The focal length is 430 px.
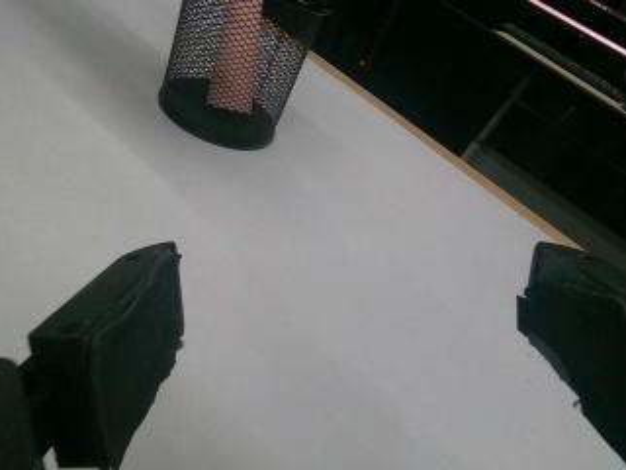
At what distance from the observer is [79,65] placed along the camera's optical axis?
27.3cm

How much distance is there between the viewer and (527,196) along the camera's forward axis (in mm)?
1646

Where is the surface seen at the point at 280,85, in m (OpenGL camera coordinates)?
(-0.020, 0.095, -0.269)

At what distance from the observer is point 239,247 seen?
0.700ft

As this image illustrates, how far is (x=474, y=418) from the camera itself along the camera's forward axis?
0.642ft

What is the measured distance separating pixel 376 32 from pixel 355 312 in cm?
184.0

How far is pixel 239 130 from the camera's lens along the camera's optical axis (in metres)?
0.28

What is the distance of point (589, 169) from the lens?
152.4cm

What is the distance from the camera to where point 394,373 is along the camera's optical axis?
0.640 feet

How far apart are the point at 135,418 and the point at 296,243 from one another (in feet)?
0.55

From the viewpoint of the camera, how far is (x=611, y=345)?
0.07 meters

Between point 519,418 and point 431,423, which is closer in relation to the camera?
point 431,423

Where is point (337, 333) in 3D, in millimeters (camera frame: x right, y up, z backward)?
(11, -46, -198)

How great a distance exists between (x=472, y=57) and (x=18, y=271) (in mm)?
1708

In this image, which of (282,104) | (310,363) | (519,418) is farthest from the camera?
(282,104)

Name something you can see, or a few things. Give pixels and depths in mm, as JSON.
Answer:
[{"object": "brush handle", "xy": [239, 51], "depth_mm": 242}, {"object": "distant cup", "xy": [200, 100], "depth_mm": 261}]

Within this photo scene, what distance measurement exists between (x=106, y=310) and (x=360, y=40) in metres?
1.99

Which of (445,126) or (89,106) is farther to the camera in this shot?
(445,126)
